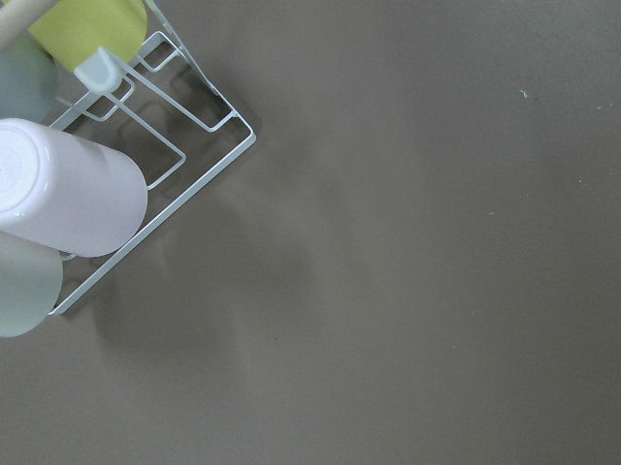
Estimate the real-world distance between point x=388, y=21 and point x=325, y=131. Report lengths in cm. 11.3
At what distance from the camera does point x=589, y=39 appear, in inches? 14.8
